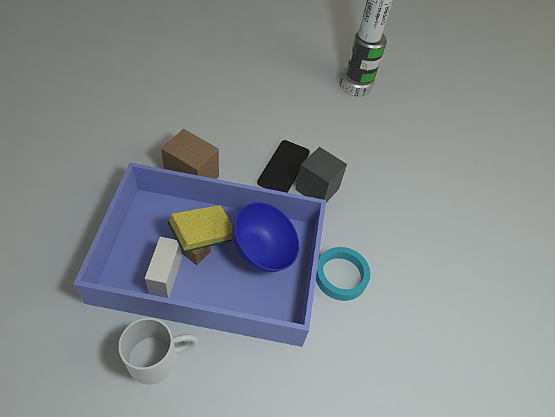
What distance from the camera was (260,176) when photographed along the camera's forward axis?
3.276 feet

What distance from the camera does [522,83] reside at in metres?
1.280

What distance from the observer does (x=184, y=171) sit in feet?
3.029

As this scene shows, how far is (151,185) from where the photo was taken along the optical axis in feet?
3.066

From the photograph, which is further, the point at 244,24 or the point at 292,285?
the point at 244,24

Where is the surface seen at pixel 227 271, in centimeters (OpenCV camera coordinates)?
(-9.1, 11.5, 87.0)

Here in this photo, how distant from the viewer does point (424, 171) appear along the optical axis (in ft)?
3.484

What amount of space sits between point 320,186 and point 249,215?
0.159m

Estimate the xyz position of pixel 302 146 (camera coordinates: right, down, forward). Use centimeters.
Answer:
(5.5, -13.7, 105.7)

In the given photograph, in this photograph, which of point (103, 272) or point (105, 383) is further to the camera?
point (103, 272)

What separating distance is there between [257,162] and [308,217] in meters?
0.184

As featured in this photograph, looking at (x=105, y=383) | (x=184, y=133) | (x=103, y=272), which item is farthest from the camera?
(x=184, y=133)

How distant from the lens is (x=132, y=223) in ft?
2.980

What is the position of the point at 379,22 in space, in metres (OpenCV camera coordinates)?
(0.220, -0.402, 1.028)

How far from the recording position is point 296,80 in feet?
3.924

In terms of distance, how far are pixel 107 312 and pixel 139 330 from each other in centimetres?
9.5

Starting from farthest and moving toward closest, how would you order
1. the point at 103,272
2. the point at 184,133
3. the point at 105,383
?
1. the point at 184,133
2. the point at 103,272
3. the point at 105,383

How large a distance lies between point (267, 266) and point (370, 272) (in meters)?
0.190

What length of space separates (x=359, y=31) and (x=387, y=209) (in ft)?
1.349

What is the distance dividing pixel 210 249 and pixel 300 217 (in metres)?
0.189

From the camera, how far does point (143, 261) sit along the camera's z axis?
2.836ft

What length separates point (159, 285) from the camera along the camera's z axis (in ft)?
2.580
